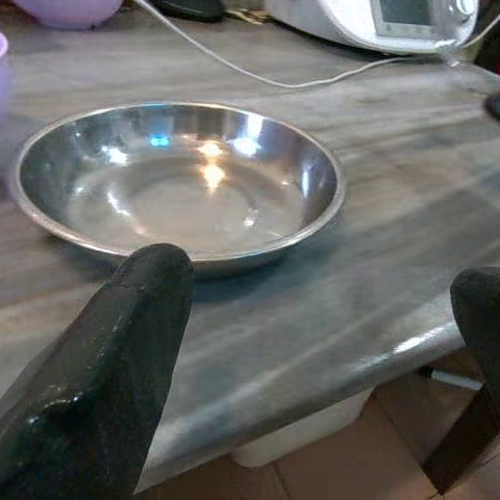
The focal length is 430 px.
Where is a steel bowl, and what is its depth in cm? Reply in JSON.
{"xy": [223, 182], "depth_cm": 25.6}
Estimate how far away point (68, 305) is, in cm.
17.5
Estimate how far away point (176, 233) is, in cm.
21.9
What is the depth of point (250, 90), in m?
0.405
